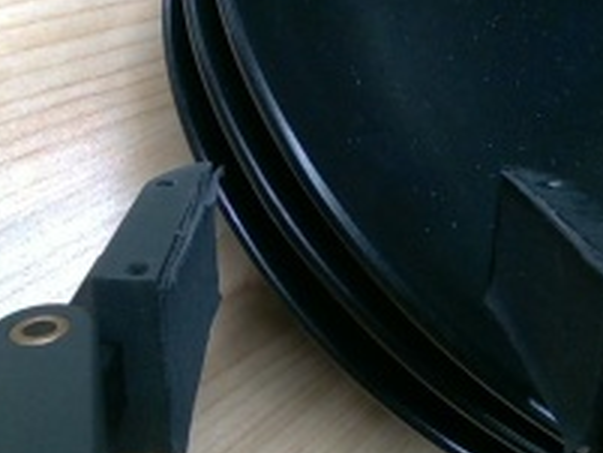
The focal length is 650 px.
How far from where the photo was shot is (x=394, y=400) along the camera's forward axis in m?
0.100

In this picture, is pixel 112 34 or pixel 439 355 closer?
pixel 439 355

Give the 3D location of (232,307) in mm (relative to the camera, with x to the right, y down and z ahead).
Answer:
(-14, 17, 138)

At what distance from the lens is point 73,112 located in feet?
0.475

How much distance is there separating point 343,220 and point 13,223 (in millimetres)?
72

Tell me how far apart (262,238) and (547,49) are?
0.436ft

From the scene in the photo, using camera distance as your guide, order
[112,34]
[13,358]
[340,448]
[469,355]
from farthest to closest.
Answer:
[112,34]
[340,448]
[469,355]
[13,358]

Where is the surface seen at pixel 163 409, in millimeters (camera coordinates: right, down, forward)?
(-15, 20, 71)

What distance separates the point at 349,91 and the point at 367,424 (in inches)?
2.84

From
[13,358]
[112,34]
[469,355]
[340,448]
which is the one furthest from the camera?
[112,34]

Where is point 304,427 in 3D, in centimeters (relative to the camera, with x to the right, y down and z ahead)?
(0.1, 4.0, 13.2)

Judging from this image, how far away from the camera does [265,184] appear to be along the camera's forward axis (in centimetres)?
9.8

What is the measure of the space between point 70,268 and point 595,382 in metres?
0.097

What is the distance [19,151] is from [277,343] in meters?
0.068

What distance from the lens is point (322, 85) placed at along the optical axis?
0.139m

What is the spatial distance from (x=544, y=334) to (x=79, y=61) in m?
0.120

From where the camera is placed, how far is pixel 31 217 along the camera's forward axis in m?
0.131

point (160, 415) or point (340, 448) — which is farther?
point (340, 448)

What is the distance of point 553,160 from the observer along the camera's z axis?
17.4cm

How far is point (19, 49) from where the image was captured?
147 millimetres

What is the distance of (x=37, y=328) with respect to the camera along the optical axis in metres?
0.068

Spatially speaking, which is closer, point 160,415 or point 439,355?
point 160,415

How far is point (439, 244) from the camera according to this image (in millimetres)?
135
